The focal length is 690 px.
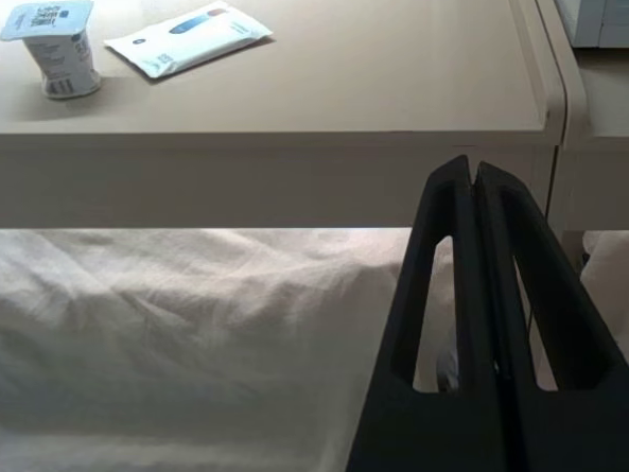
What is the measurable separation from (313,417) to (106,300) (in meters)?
0.281

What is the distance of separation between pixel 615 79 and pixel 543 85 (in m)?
0.091

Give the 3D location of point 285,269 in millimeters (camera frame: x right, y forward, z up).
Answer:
(-30, 831, -39)

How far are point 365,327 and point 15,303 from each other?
42.2cm

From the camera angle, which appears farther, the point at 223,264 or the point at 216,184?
the point at 223,264

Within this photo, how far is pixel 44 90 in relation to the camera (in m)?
0.588

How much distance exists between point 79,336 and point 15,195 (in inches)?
13.18

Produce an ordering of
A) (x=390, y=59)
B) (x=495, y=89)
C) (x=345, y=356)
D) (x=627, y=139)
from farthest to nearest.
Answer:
(x=345, y=356)
(x=390, y=59)
(x=495, y=89)
(x=627, y=139)

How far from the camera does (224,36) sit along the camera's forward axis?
2.068 ft

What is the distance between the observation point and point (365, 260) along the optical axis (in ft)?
2.589

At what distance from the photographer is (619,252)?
31.16 inches

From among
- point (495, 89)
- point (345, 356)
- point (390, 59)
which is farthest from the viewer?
point (345, 356)

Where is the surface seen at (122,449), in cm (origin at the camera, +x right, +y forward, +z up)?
(-23.0, 89.9, -26.1)

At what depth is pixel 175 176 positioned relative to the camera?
0.556 metres

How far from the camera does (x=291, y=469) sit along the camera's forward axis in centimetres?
85.9

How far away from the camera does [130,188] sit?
1.866ft

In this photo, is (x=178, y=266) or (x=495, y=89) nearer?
(x=495, y=89)

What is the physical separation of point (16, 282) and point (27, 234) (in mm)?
61

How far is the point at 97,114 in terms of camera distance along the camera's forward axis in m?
0.560

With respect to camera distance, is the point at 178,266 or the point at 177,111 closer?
the point at 177,111

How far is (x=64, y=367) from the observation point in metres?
0.904

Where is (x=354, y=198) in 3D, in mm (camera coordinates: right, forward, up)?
(34, 553, 30)

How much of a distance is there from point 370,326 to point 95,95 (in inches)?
15.18
